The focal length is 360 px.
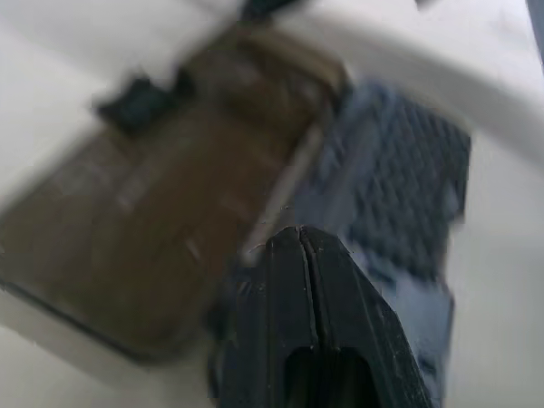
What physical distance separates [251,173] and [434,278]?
0.096 m

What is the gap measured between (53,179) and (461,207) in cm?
20.1

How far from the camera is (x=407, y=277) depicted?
6.04 inches

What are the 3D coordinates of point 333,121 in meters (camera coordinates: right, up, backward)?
(0.035, 0.048, -0.208)

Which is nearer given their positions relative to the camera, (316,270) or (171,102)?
(316,270)

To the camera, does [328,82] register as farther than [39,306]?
Yes

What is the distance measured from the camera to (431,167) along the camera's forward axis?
0.205 meters

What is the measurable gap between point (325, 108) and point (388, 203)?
0.241ft

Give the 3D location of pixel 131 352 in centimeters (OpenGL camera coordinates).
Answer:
(-4.5, -4.8, -11.1)

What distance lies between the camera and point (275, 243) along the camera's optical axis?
0.259ft

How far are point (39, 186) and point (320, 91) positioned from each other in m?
0.162

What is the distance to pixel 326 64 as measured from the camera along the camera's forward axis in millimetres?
242

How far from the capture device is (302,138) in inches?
7.70

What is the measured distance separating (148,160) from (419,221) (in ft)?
0.431

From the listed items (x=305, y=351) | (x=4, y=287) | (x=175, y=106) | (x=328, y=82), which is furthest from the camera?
(x=328, y=82)

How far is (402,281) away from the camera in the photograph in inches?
5.96

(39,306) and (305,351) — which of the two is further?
(39,306)

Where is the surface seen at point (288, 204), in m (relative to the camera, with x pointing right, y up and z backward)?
(0.008, 0.000, -0.165)

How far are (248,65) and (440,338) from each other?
17.8 centimetres

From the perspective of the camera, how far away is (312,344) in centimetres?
5.7

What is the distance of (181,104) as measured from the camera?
182 millimetres

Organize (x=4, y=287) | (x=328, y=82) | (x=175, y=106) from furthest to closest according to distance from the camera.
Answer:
(x=328, y=82)
(x=175, y=106)
(x=4, y=287)

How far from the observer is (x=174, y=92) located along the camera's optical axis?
0.186 meters
